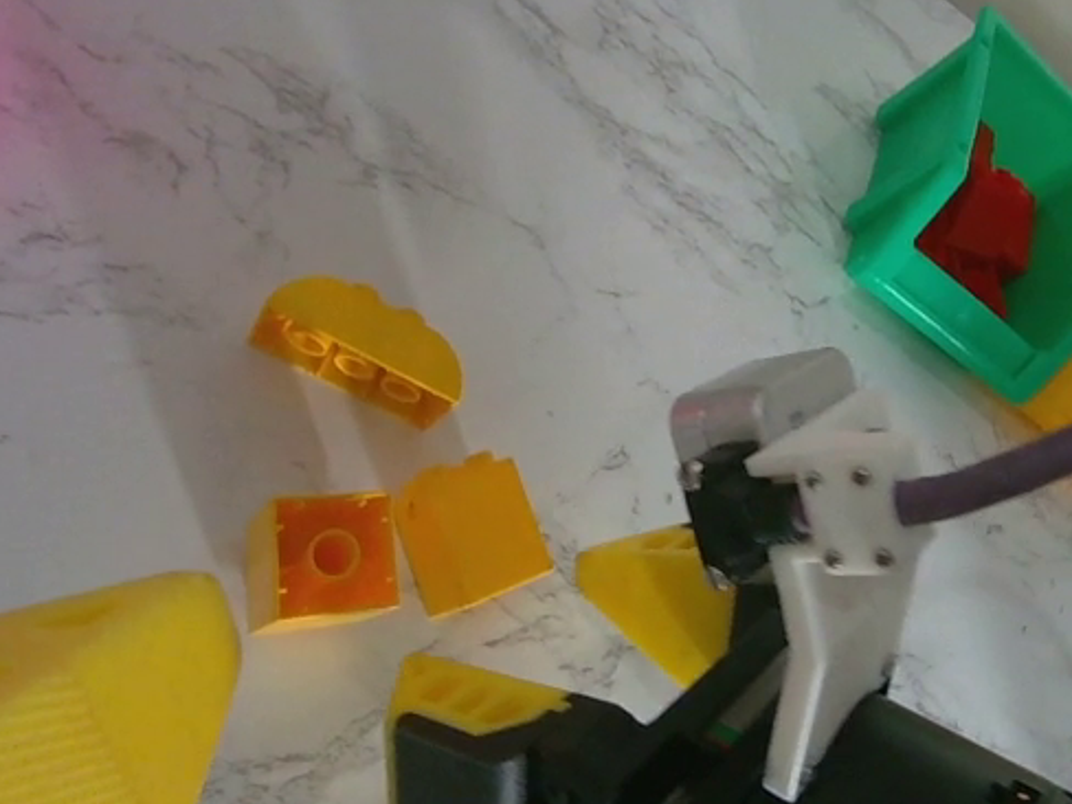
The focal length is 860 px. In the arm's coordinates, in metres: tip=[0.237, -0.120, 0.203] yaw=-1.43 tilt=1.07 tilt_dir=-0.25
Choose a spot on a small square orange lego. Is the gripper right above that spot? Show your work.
Small square orange lego: at (319, 550)
Spot straight below the gripper: (274, 692)
Gap right in the picture ≈ -0.003 m
Gap up in the picture ≈ 0.033 m
Picture right, in the arm's axes = (cos(yaw), sin(yaw)) = (cos(-1.43), sin(-1.43)) = (0.140, -0.990)
Picture up, in the arm's axes = (-sin(yaw), cos(yaw)) = (0.990, 0.140)
Move = gap right × picture right + gap up × picture up = -0.003 × (0.140, -0.990) + 0.033 × (0.990, 0.140) = (0.032, 0.008) m
New position = tip + move = (0.237, -0.120) + (0.032, 0.008) = (0.269, -0.112) m
Length of the move = √(0.032² + 0.008²) = 0.033 m
Lined up (within 0.02 m)? 0.033 ≥ 0.02, so no
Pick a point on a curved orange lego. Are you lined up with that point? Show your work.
Curved orange lego: at (330, 326)
Spot straight below the gripper: (274, 692)
Gap right in the picture ≈ -0.010 m (as if seen from straight overhead; perspective puts the point's pixel right of the landing spot)
Gap up in the picture ≈ 0.100 m
Picture right, in the arm's axes = (cos(yaw), sin(yaw)) = (cos(-1.43), sin(-1.43)) = (0.140, -0.990)
Picture up, in the arm's axes = (-sin(yaw), cos(yaw)) = (0.990, 0.140)
Move = gap right × picture right + gap up × picture up = -0.010 × (0.140, -0.990) + 0.100 × (0.990, 0.140) = (0.098, 0.024) m
New position = tip + move = (0.237, -0.120) + (0.098, 0.024) = (0.335, -0.096) m
Length of the move = √(0.098² + 0.024²) = 0.101 m
Lined up (within 0.02 m)? 0.101 ≥ 0.02, so no
